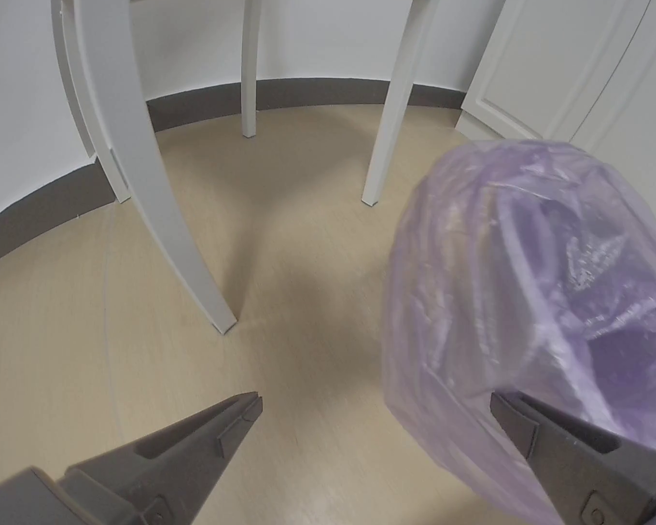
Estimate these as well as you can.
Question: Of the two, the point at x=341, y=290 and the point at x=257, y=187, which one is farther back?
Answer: The point at x=257, y=187

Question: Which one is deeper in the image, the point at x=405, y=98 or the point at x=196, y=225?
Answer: The point at x=196, y=225

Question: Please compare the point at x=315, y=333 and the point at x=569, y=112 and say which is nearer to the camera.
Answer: The point at x=315, y=333

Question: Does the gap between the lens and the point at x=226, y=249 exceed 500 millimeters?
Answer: No

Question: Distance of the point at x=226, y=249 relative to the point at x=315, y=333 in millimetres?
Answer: 192 millimeters

